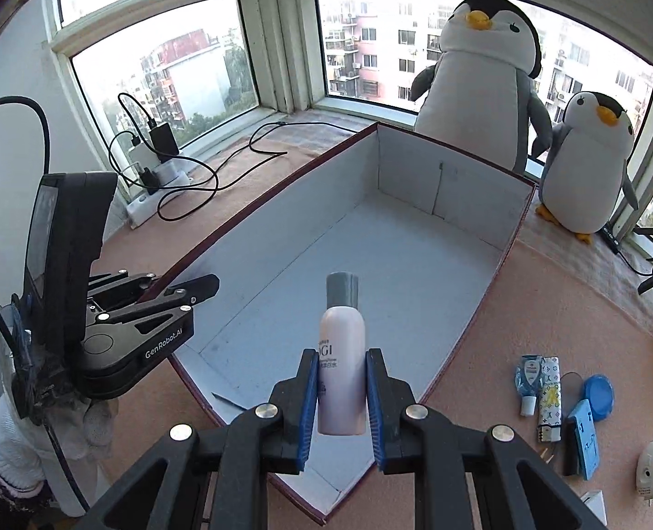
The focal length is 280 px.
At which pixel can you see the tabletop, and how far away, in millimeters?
(545, 334), 219 millimeters

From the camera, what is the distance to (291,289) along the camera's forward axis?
28.6cm

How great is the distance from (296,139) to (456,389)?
1.591ft

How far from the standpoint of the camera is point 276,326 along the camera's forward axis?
10.32 inches

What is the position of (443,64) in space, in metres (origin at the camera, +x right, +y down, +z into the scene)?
(0.151, -0.275, 0.287)

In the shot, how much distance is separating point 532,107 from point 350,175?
0.27 metres

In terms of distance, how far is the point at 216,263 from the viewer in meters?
0.22

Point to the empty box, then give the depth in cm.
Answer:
(293, 260), 30.7 cm

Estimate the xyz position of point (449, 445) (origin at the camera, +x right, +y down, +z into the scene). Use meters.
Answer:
(0.032, 0.046, 0.057)

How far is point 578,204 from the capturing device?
262 millimetres

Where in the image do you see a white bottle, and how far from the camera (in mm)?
(342, 370), 105 mm

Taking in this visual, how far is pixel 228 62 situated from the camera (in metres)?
0.47

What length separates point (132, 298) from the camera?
18.0 cm

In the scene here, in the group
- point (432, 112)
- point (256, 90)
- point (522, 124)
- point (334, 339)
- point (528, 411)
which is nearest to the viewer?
point (334, 339)

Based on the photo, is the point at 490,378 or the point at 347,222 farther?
the point at 347,222

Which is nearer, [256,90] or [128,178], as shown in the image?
[128,178]

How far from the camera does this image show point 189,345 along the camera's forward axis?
237 millimetres

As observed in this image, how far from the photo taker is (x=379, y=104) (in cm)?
53.3

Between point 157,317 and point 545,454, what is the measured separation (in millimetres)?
310

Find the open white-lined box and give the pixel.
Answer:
[455,194]

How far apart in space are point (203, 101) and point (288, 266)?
450mm
